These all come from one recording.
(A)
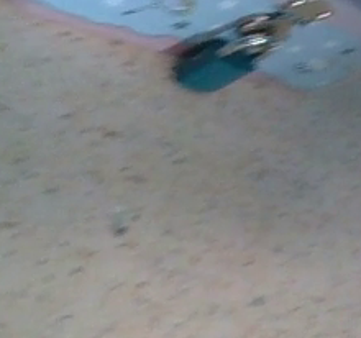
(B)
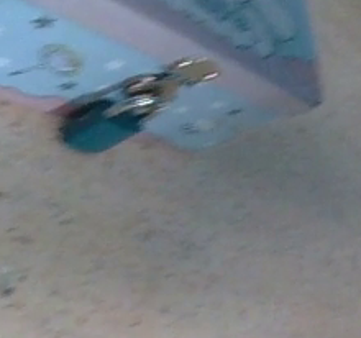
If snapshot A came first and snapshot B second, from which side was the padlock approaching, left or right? Right
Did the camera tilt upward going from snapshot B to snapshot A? No
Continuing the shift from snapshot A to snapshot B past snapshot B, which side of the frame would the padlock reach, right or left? Left
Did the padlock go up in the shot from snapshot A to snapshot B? No
